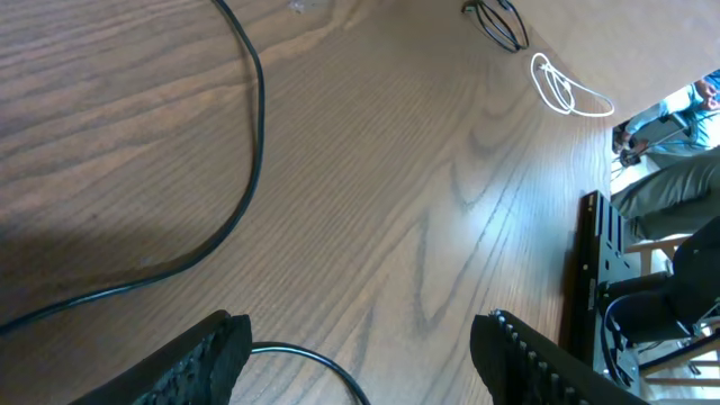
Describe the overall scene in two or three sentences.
A brown surface with visible wood grain fills most of the view, with a long black cable running across the left side and a black and a white looped cord near the top right. Two black gripper fingers reach in from the bottom edge. At the right there is a black device or base at the edge of the surface, with people seated in the background.

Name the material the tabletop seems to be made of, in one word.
Wood

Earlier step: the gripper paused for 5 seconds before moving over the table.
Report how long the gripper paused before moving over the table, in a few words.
5 seconds

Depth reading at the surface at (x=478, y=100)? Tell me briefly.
Around 48.3 cm.

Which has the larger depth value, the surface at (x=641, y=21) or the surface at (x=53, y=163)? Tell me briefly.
The surface at (x=641, y=21), I'd say.

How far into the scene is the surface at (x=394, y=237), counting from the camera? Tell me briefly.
30.5 cm from the camera.

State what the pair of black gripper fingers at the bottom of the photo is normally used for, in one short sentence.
They are used to grasp and hold objects.

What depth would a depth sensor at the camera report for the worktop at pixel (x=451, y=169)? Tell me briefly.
Somewhere near 38.7 cm.

